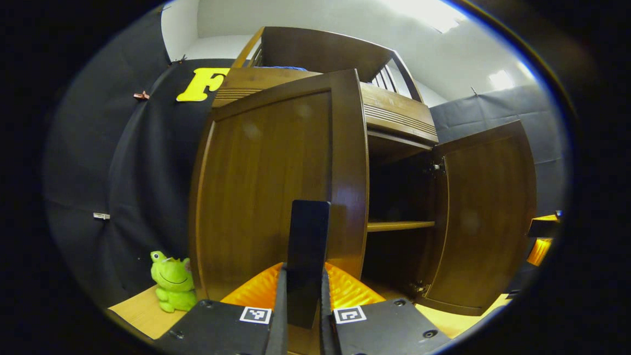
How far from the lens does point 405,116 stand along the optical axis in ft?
1.302

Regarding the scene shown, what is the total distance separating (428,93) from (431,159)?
7.206ft

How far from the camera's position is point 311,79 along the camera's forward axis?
0.640 feet

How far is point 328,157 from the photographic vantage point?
0.172 meters

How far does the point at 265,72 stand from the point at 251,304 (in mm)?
470

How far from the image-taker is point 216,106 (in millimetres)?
293

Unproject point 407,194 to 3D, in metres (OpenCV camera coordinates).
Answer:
(0.307, 0.061, 0.520)

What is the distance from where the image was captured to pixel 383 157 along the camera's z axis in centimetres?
57.8

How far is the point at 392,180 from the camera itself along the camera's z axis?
24.02 inches

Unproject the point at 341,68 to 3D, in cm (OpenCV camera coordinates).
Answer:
(14.7, -64.2, 73.7)

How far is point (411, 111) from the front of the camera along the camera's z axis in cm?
40.9

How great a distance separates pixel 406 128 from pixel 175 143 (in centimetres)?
92.6

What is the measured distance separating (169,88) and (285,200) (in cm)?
111.6

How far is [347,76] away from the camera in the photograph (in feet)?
0.588

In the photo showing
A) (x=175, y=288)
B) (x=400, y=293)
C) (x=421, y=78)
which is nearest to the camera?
(x=175, y=288)

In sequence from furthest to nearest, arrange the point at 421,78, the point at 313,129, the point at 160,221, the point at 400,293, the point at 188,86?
the point at 421,78
the point at 188,86
the point at 160,221
the point at 400,293
the point at 313,129

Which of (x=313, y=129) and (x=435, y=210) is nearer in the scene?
(x=313, y=129)

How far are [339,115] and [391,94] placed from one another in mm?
359

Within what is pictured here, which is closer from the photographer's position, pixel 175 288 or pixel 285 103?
pixel 285 103

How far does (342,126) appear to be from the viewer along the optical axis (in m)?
0.172

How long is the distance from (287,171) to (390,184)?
537 millimetres

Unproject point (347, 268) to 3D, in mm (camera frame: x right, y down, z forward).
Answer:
(31, 93, 137)
